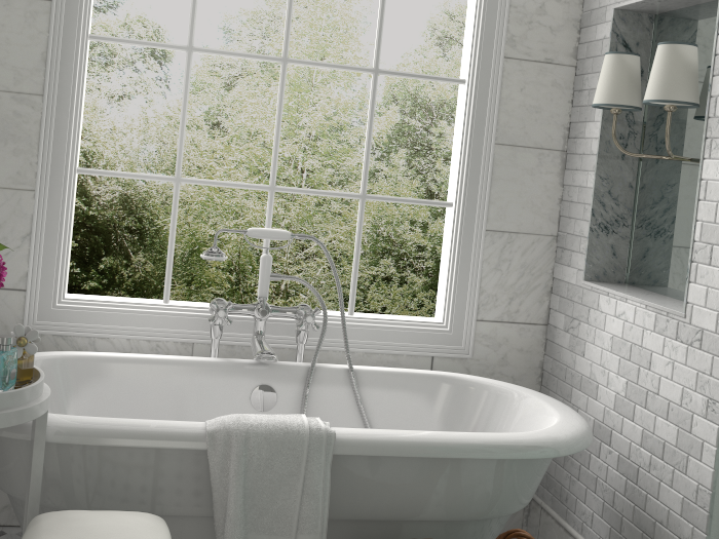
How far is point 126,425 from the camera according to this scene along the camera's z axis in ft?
8.40

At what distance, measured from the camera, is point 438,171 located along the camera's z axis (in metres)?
9.10

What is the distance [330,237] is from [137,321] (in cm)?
542

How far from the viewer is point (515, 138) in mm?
3843

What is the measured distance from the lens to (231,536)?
2516 millimetres

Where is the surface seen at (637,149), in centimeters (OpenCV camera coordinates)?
(111, -48, 367)

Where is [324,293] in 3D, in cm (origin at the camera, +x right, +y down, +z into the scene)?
(-35, 23, 901)

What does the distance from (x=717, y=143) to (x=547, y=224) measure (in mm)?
1103

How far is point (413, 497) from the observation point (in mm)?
2842

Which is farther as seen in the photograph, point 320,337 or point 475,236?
point 475,236

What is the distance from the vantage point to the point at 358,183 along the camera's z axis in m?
8.94

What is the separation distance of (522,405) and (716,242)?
95 cm

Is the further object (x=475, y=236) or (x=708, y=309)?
(x=475, y=236)

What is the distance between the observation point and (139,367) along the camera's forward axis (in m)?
3.33

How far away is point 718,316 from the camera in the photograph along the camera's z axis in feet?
9.40

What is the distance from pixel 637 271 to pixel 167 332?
6.15ft

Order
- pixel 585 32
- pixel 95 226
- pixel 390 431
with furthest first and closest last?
pixel 95 226
pixel 585 32
pixel 390 431

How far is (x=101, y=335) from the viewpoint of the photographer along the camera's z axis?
3559mm

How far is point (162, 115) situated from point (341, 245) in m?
2.14

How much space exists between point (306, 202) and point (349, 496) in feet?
20.4

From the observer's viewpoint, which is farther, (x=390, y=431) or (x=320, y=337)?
(x=320, y=337)

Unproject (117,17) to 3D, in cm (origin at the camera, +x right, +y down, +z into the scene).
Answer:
(-224, -233, 819)

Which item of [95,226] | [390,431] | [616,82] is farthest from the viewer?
[95,226]
